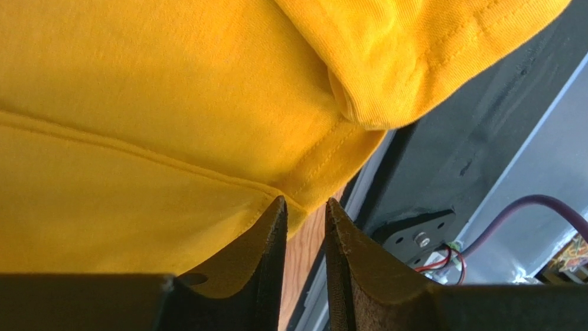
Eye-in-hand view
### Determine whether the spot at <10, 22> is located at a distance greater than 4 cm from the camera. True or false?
True

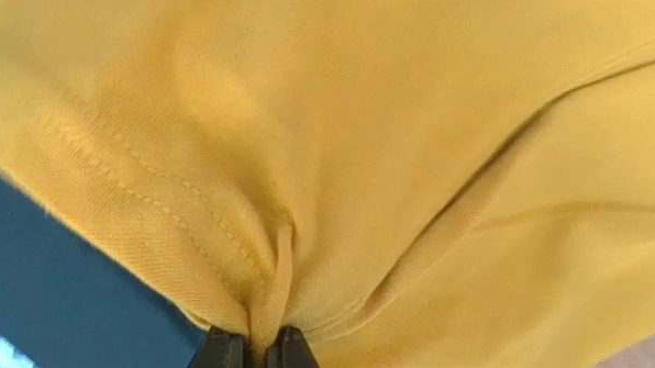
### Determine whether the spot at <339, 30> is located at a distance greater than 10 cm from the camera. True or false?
True

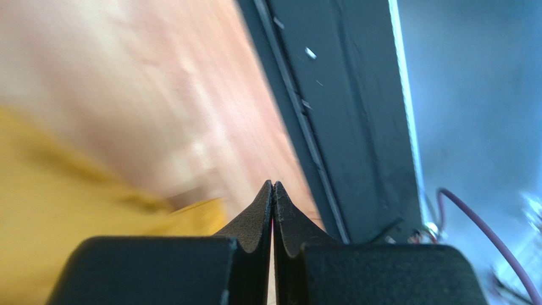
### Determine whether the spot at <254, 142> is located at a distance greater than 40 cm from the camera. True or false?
False

